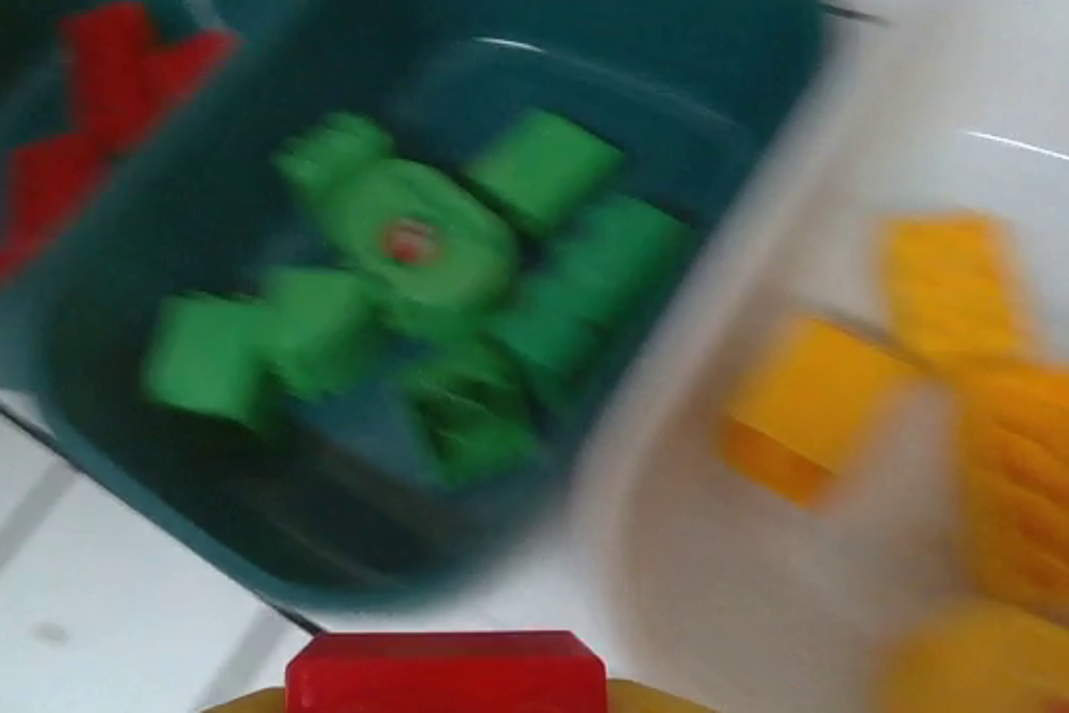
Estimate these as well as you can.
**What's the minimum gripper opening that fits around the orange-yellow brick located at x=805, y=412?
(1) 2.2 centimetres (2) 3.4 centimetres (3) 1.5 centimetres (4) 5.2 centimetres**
2

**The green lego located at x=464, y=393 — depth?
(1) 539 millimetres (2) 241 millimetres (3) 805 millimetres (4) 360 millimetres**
2

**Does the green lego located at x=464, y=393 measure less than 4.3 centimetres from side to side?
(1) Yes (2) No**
1

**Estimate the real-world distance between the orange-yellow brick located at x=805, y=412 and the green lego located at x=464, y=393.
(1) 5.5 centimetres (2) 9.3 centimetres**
2

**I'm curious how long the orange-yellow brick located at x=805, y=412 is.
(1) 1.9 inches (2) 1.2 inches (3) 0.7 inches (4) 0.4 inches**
1

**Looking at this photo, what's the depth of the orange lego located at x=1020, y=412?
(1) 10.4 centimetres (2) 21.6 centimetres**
2

